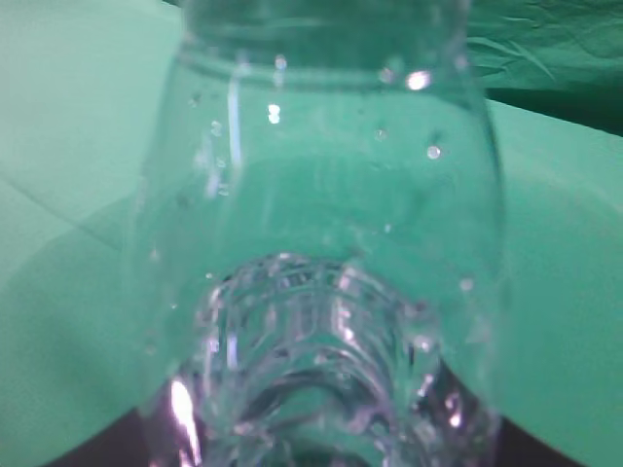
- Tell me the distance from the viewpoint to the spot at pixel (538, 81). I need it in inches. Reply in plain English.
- Seen from the camera, the spot at pixel (538, 81) lies at a depth of 17.5 in.
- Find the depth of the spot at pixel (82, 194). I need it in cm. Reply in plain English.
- The estimated depth of the spot at pixel (82, 194) from the camera is 29.2 cm.
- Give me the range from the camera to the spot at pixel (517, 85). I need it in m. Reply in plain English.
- In camera coordinates, the spot at pixel (517, 85) has a depth of 0.457 m.
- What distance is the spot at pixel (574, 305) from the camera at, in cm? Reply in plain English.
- The z-distance from the camera to the spot at pixel (574, 305) is 23.6 cm.
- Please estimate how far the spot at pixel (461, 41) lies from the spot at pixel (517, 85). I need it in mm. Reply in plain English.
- The segment joining the spot at pixel (461, 41) and the spot at pixel (517, 85) has a length of 69 mm.
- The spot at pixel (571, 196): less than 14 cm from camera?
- no
